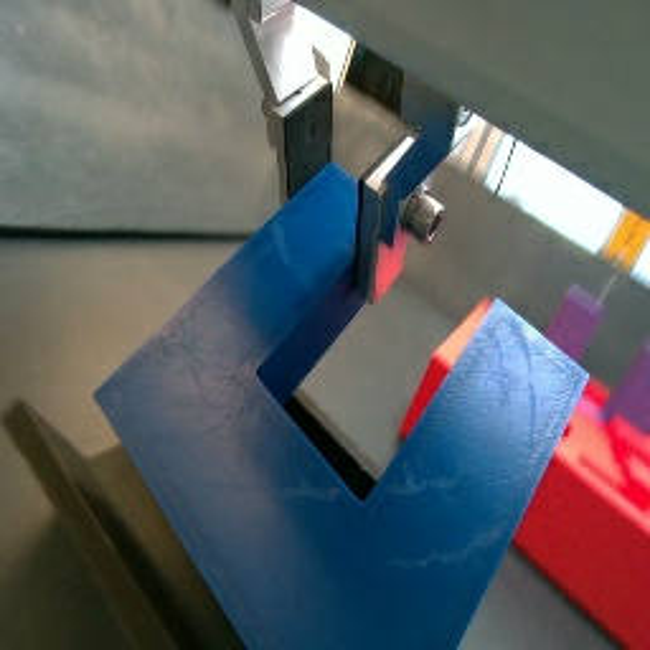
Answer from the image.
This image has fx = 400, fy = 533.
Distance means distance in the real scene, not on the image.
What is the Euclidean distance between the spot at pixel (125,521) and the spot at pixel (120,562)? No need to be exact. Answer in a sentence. The spot at pixel (120,562) lies at a distance from the spot at pixel (125,521) of about 47mm.
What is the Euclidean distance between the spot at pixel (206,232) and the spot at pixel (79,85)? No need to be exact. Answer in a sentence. The spot at pixel (79,85) lies at a distance from the spot at pixel (206,232) of about 126mm.
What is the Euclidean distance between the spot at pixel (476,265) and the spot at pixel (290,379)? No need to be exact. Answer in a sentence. The spot at pixel (290,379) lies at a distance from the spot at pixel (476,265) of about 417mm.
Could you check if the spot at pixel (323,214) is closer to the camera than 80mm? no
